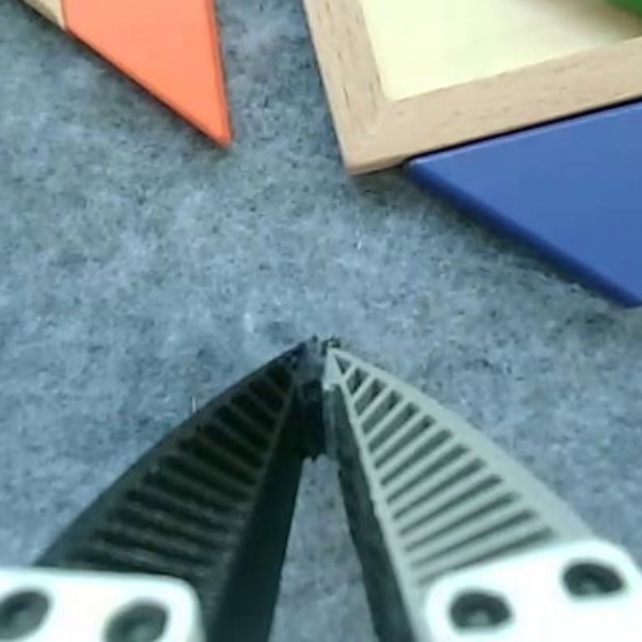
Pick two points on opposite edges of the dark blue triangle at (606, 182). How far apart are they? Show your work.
True span ≈ 3.3 cm
Opposite edges: (589, 115), (637, 304)
Span in pixels = √((637 - 589)² + (304 - 115)²) = 195 px
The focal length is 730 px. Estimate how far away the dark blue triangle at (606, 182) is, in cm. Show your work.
Depth = focal length × true span / span in pixels = 730 × 3.3 / 195 = 12.4 cm
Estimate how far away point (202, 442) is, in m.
0.102
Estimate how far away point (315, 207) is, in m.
0.134
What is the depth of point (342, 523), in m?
0.130
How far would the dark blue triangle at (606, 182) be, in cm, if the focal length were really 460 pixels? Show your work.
Depth = focal length × true span / span in pixels = 460 × 3.3 / 195 = 7.8 cm
